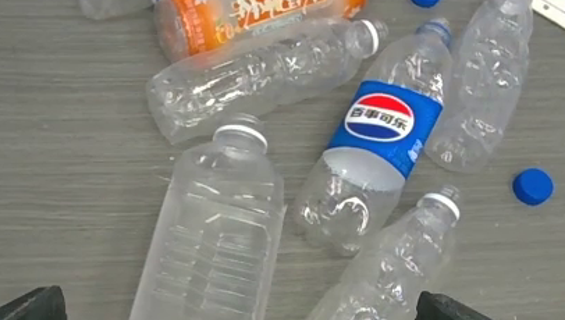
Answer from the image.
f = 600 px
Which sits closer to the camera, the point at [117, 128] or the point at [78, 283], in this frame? The point at [78, 283]
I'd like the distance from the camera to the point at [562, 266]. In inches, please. 19.4 inches
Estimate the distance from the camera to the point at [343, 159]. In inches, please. 17.7 inches
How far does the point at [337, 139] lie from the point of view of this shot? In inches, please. 18.6 inches
